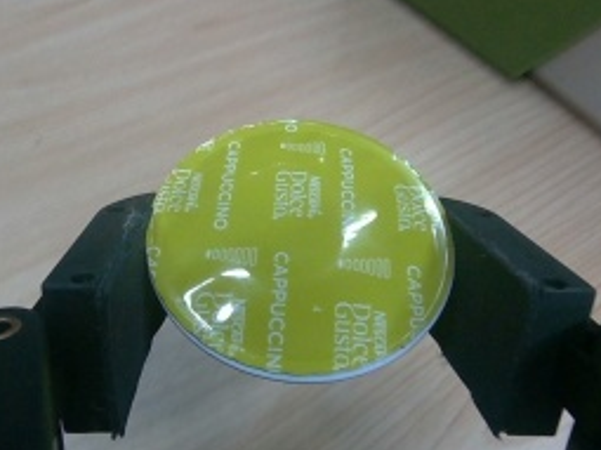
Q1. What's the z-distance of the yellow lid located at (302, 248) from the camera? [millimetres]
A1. 90 millimetres

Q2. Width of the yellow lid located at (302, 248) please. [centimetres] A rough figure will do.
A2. 5 centimetres

